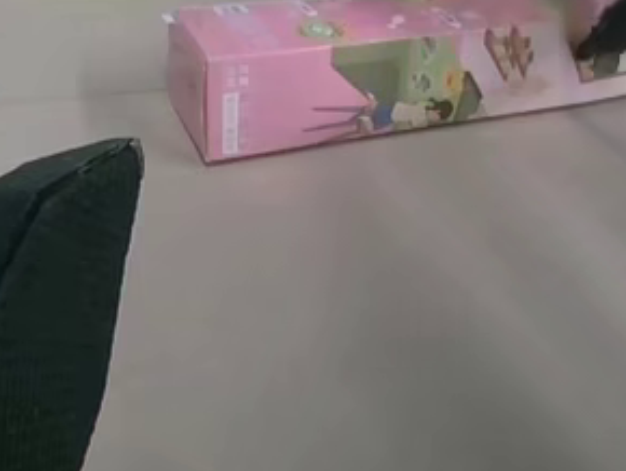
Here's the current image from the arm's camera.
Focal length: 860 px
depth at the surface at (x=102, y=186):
9.1 cm
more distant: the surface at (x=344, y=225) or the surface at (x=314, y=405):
the surface at (x=344, y=225)
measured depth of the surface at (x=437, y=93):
37.2 cm
